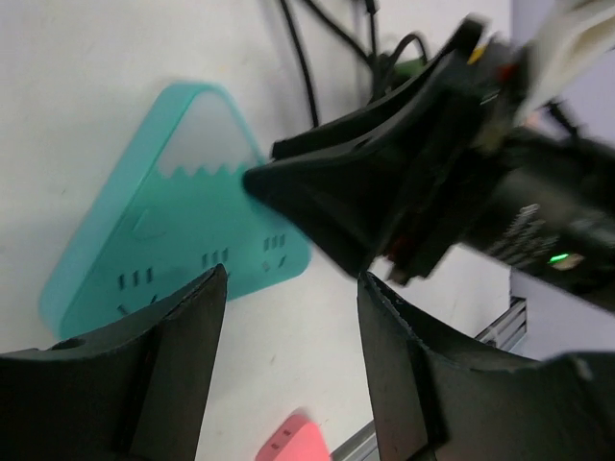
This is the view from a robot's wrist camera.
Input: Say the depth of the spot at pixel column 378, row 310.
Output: 10.7 cm
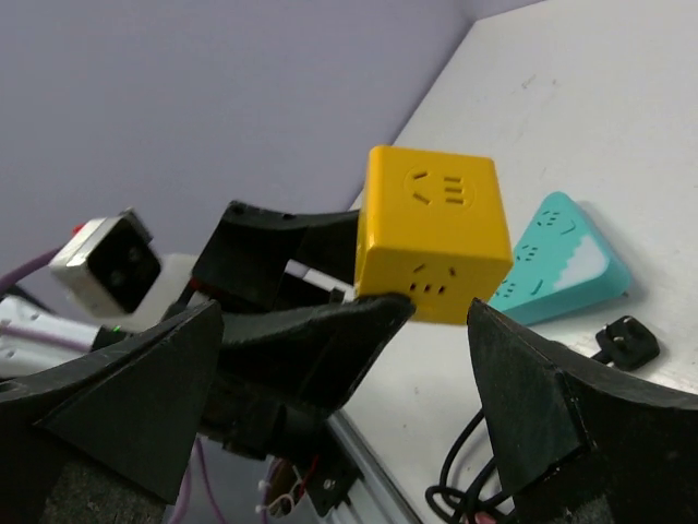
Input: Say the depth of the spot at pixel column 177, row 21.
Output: 62.3 cm
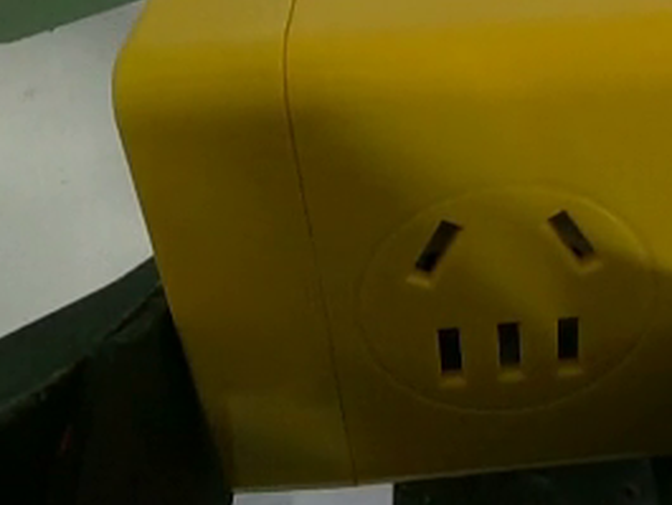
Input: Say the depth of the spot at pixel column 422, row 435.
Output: 11.5 cm
